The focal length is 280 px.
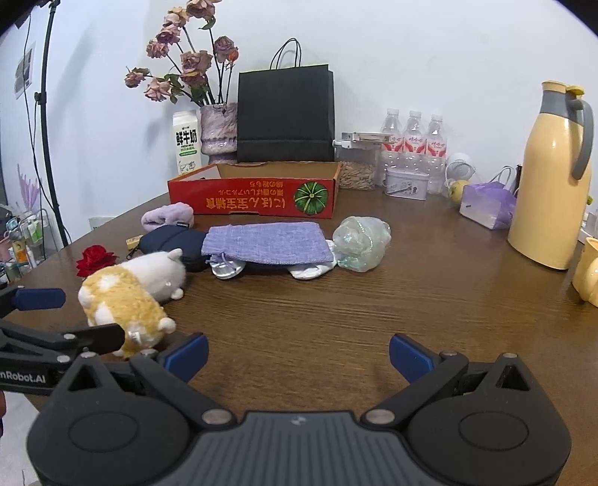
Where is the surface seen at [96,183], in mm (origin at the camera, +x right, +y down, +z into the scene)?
(-961, -403, 1001)

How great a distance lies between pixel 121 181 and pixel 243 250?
103.6cm

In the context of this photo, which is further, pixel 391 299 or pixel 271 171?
pixel 271 171

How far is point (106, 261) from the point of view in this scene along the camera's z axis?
0.311 m

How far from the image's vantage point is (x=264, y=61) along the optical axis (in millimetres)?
649

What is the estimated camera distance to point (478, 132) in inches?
23.37

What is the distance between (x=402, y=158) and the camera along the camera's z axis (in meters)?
0.656

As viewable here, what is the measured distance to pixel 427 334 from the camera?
219 mm

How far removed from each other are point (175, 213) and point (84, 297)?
0.240 meters

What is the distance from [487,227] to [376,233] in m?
0.342

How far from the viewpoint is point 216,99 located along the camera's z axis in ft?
2.318

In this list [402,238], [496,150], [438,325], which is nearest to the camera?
[438,325]

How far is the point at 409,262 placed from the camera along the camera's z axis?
13.27 inches

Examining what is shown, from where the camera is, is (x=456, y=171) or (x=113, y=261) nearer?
(x=113, y=261)

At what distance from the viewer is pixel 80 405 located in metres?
0.046

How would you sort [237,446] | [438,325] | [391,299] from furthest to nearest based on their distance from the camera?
[391,299] > [438,325] > [237,446]

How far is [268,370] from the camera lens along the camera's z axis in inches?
7.54

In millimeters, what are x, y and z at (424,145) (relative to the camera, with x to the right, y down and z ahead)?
(324, -325, 626)

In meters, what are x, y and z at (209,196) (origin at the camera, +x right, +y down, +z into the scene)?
(-0.169, -0.135, 0.485)

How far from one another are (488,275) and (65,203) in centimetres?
180.7

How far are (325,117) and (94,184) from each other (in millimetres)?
1116

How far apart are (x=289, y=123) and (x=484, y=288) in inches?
22.84

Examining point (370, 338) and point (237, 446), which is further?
point (370, 338)
